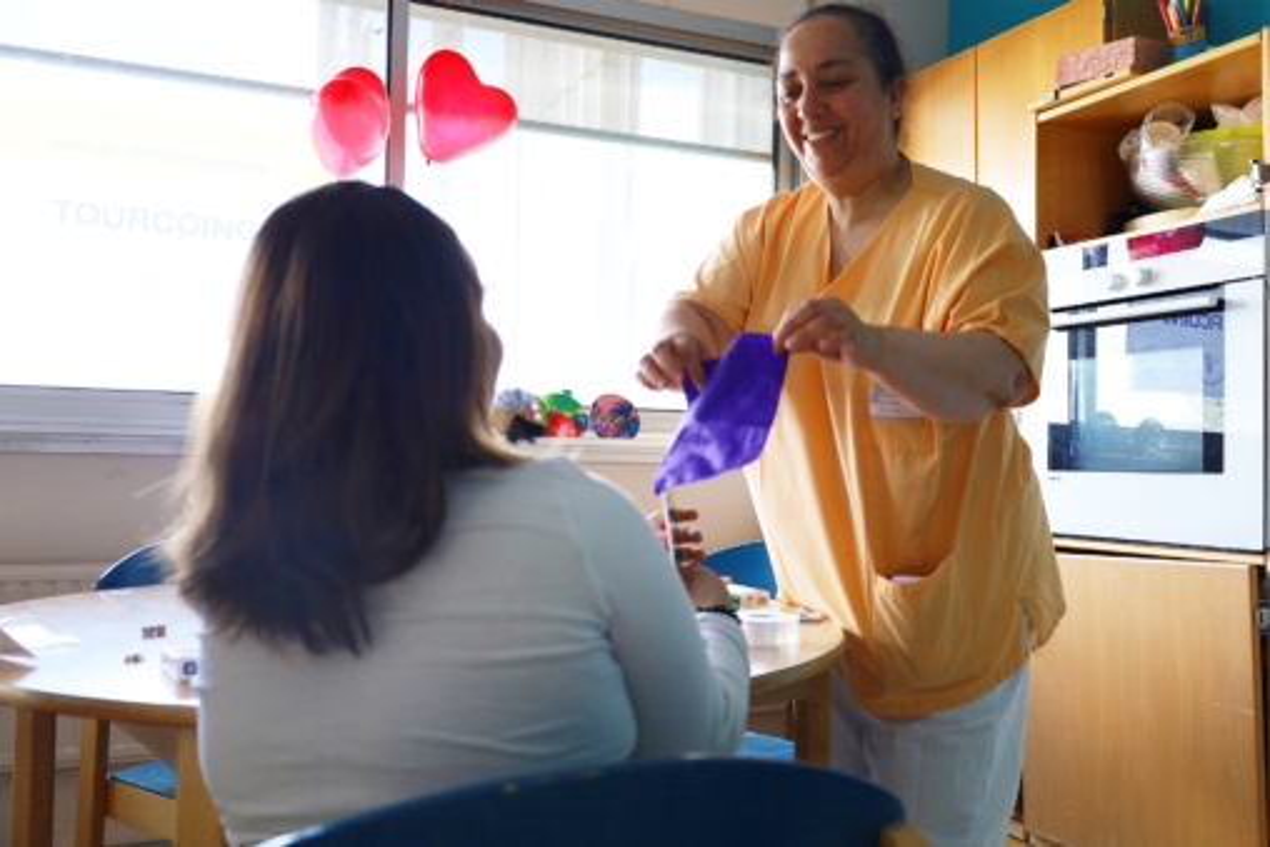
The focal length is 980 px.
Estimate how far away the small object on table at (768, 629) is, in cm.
146.9
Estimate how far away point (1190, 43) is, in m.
2.760
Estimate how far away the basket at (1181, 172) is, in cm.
257.5
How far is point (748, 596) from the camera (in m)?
1.743
